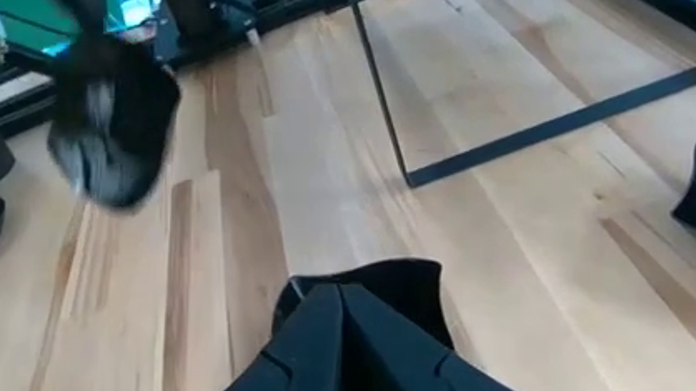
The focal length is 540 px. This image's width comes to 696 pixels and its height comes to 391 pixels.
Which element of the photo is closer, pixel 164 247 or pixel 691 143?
pixel 691 143

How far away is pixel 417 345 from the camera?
0.255 feet

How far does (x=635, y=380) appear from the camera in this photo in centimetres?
24.4

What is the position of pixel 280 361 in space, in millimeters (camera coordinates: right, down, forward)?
(-9, 22, 70)

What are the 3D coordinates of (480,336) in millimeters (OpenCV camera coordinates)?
(66, 71, 277)

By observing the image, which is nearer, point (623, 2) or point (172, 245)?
point (172, 245)

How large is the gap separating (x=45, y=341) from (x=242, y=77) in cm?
31.4

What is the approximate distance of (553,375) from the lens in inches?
10.03

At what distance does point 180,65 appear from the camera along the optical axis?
23.53 inches

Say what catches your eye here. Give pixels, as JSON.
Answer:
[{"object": "dark plate", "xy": [377, 288]}]

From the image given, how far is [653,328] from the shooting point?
0.259 m

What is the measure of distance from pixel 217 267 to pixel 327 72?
0.228m

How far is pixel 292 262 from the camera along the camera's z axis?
349mm

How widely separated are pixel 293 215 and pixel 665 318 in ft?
0.731

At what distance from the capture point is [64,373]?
1.086ft

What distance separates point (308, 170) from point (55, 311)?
0.706 feet

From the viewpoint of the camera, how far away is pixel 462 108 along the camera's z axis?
1.355 feet

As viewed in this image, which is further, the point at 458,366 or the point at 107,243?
the point at 107,243
